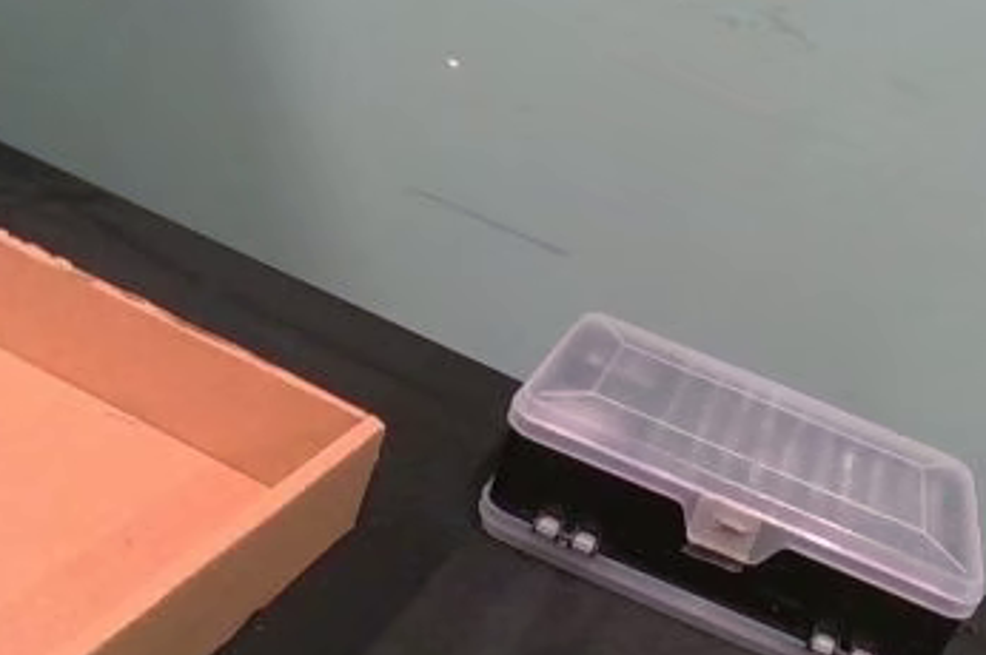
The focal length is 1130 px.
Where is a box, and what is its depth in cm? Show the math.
Position in the image: (810, 536)
Opposite edges: (512, 410), (977, 606)
Apparent size = √((977 − 512)² + (606 − 410)²) = 505 px
Physical size ≈ 15.3 cm
Distance = focal length × physical size / apparent size = 1130 × 15.3 / 505 = 34.2 cm
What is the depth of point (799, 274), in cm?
68.3
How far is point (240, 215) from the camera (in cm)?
80.6
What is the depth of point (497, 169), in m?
0.726
